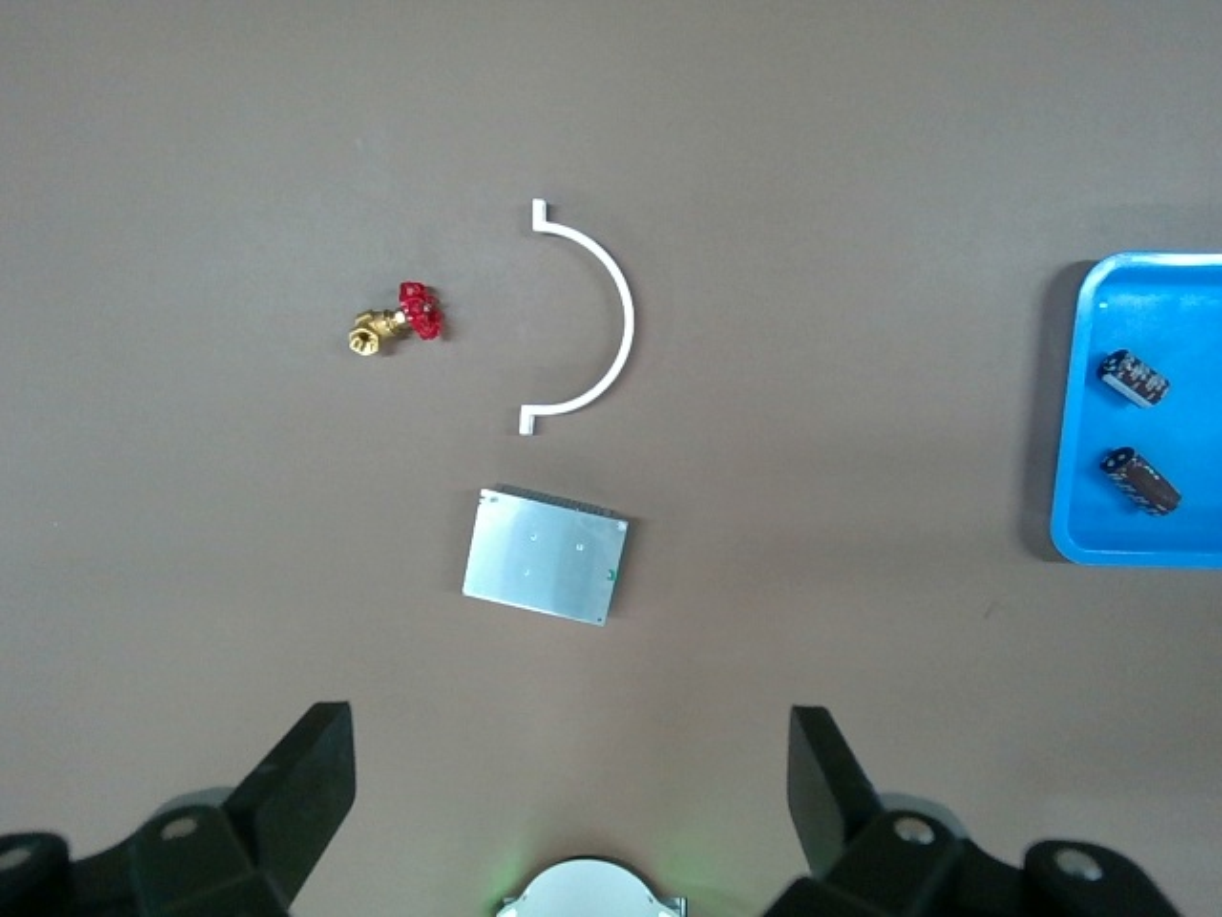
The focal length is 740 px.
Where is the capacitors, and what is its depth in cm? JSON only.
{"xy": [1133, 375], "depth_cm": 61.1}
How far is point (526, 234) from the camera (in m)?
0.638
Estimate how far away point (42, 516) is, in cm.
69.7
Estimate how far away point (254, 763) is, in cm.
73.3
